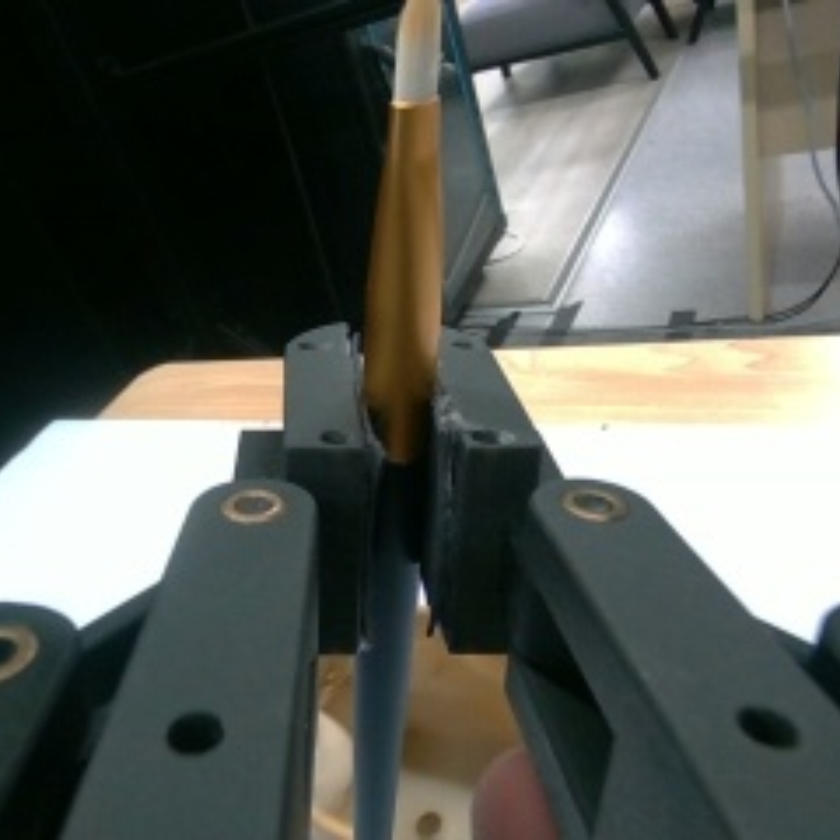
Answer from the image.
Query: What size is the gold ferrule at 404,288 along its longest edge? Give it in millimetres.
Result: 42 mm
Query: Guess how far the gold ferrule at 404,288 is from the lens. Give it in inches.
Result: 3.5 in
